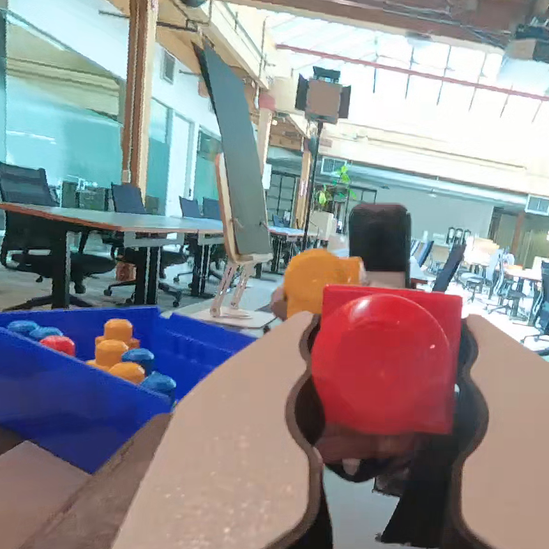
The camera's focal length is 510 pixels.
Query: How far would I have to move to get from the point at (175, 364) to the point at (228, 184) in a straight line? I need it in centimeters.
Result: Roughly 63 centimeters.
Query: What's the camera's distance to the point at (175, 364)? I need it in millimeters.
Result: Estimated at 678 millimeters.
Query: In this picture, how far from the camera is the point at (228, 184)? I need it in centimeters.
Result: It's roughly 123 centimeters from the lens.
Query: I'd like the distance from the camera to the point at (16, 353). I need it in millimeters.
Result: I'd estimate 507 millimeters.
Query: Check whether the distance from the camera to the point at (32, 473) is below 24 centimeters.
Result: Nope
